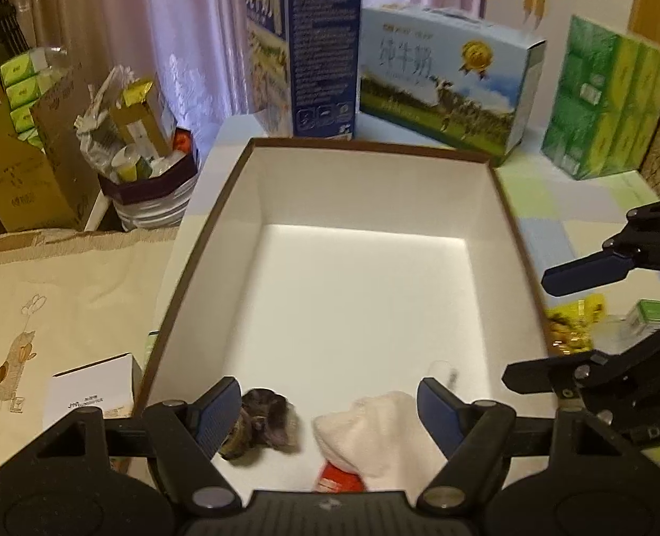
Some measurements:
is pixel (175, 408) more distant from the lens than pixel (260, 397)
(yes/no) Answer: no
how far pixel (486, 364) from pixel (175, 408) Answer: around 30.5 cm
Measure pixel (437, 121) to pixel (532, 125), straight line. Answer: around 24.7 cm
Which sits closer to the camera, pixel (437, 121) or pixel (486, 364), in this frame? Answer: pixel (486, 364)
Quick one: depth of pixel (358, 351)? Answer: around 34.7 cm
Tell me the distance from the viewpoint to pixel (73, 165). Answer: around 88.9 cm
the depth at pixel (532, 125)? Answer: around 66.8 cm
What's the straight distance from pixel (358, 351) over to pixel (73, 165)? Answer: around 97.1 cm
